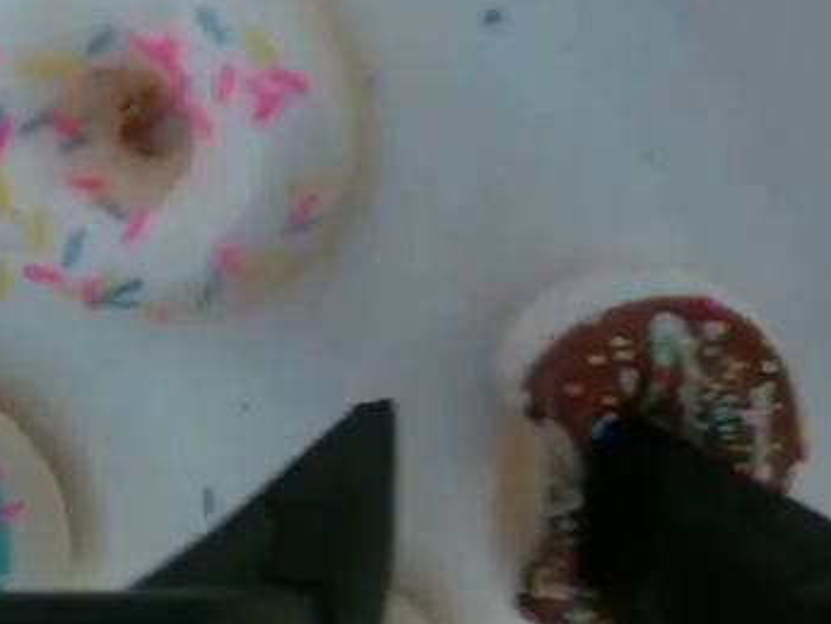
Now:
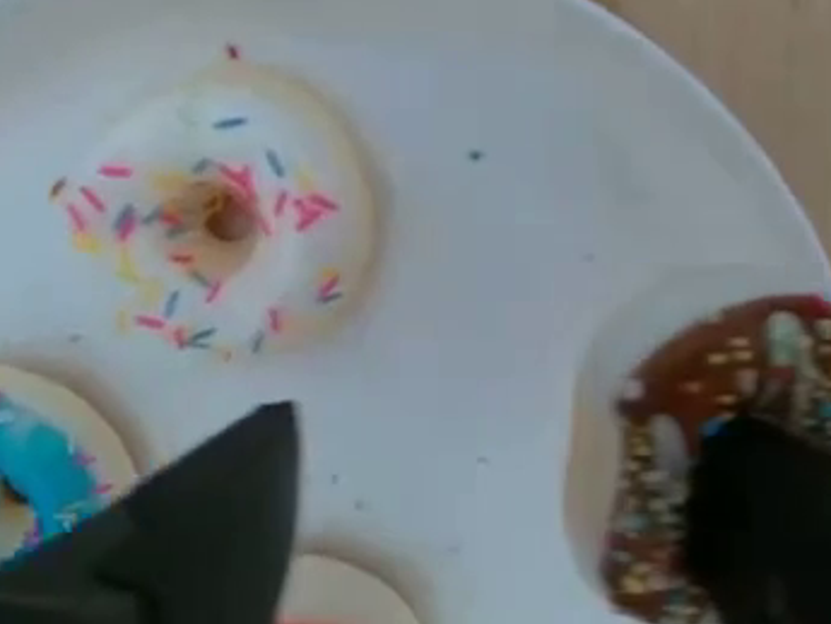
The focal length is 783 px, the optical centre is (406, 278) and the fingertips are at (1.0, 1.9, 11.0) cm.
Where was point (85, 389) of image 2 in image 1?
out of view
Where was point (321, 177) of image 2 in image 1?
[282, 42]
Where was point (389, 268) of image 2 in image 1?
[383, 180]
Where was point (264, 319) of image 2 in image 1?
[211, 261]
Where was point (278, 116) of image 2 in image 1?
out of view
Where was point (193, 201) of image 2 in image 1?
[97, 100]
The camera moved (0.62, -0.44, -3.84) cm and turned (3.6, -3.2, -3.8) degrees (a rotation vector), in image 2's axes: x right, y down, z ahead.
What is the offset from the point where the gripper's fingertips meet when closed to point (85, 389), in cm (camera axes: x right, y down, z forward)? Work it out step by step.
In image 1: out of view, so can't triangulate
Estimated depth ≈ 14.9 cm
Right of the camera = (x - centre x) * depth / focal length = (85 - 406) * 14.9 / 783 = -6.1 cm
Down from the camera = (y - centre y) * depth / focal length = (389 - 278) * 14.9 / 783 = 2.1 cm
From the fingertips = (right, down, depth) - fingertips = (-6.1, 2.1, 14.9) - (1.0, 1.9, 11.0) = (-7.1, 0.2, 3.9) cm
Between the fingers? no
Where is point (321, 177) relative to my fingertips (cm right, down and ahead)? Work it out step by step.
In image 1: (282, 42)
Lens distortion: small
Without the rotation = (282, 42) rotated by (-3.6, 3.2, 3.8) degrees = (342, 90)
Disparity in y = 90 - 177 = -87 px
Pixels from centre = 90 - 278 = -188 px
Depth = (focal length * move down - pixels from centre * move ahead) / disparity = (783 * (-0.44) - (-188) * (-3.84)) / (-87) = (-344.52 - 721.92) / (-87) = -1066.44 / (-87) = 12.3 cm
Right of the camera = (x - centre x) * depth / focal length = (321 - 406) * 12.3 / 783 = -1.3 cm
Down from the camera = (y - centre y) * depth / focal length = (177 - 278) * 12.3 / 783 = -1.6 cm
From the fingertips = (right, down, depth) - fingertips = (-1.3, -1.6, 12.3) - (1.0, 1.9, 11.0) = (-2.3, -3.5, 1.3) cm
Between the fingers? no
